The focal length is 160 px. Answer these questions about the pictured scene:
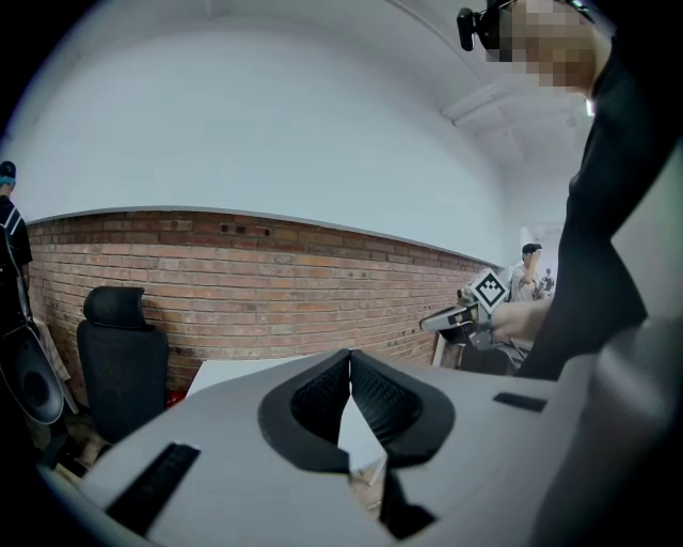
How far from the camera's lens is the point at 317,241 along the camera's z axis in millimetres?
804

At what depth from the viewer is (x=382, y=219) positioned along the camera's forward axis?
78.7 cm

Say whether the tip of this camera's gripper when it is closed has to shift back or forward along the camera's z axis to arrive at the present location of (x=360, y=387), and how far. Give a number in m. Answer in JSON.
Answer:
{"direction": "back", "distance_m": 0.018}

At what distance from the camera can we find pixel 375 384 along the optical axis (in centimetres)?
7.9

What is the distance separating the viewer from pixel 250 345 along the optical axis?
0.695m

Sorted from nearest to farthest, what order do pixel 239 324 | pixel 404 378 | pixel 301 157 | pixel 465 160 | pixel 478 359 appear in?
pixel 404 378
pixel 301 157
pixel 239 324
pixel 478 359
pixel 465 160

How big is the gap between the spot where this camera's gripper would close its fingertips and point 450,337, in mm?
355

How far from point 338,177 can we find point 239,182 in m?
0.420

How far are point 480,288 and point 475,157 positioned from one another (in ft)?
6.820

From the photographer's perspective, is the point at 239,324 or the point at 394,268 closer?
the point at 239,324

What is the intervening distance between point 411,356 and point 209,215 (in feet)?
5.371

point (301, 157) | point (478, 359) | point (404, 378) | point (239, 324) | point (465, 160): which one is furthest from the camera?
point (465, 160)

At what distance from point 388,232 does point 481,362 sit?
112.6 centimetres

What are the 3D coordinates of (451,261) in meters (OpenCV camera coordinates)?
(1.005, -0.110, 1.327)

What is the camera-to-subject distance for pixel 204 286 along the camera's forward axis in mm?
596

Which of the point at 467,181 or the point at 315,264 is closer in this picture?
the point at 315,264

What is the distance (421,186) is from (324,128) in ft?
2.164

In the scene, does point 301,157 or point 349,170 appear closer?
point 301,157

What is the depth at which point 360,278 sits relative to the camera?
3.039 ft

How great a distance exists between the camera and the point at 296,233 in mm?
756

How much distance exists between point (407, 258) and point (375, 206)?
478mm

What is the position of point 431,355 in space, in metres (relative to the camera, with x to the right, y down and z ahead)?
(0.849, 0.790, 1.340)

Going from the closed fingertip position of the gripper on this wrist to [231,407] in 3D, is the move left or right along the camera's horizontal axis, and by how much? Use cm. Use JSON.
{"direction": "left", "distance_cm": 5.2}

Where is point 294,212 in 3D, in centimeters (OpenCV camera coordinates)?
(-19.7, -24.5, 60.9)

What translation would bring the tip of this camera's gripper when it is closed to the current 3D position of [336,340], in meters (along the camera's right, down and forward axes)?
(-0.046, 0.337, 0.785)

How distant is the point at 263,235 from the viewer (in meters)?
0.692

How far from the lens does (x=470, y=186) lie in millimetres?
1198
